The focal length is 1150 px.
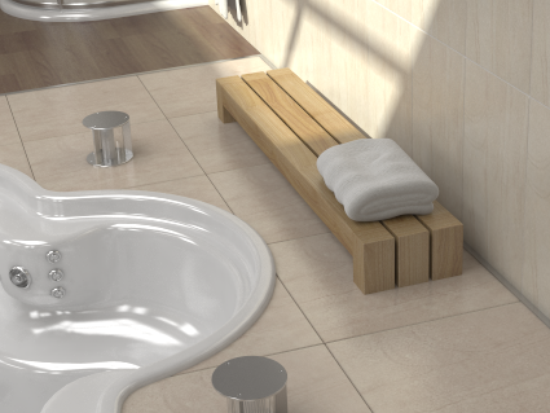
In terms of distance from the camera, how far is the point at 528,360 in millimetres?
2541

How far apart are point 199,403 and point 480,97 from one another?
100cm

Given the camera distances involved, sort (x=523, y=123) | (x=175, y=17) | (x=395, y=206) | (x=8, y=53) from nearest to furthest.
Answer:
(x=523, y=123) → (x=395, y=206) → (x=8, y=53) → (x=175, y=17)

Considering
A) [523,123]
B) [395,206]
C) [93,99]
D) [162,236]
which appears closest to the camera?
[523,123]

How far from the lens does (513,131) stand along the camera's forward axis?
8.76ft

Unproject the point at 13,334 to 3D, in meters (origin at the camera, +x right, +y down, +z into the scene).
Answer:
(-0.79, 0.38, 3.44)

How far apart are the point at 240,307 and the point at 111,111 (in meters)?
1.03

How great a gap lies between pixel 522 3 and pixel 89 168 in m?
1.56

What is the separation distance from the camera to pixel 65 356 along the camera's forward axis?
333cm

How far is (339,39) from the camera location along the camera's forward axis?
143 inches

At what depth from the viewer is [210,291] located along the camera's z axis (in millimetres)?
3228

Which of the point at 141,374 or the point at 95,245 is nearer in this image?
the point at 141,374

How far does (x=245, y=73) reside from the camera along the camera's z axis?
4.30 metres

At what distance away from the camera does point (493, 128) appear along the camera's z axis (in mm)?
2758

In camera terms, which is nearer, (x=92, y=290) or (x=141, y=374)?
(x=141, y=374)

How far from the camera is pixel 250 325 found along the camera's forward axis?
2.70 meters

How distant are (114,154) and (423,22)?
1.10 m

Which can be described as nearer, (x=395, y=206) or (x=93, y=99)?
(x=395, y=206)

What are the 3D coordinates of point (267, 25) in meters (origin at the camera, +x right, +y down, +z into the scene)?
(-0.03, -0.69, 4.35)

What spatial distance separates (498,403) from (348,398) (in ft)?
1.00

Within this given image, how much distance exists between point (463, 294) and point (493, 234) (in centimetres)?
18

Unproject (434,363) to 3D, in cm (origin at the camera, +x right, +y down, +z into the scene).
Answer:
(34, 34, 254)

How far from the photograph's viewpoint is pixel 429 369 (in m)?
2.52
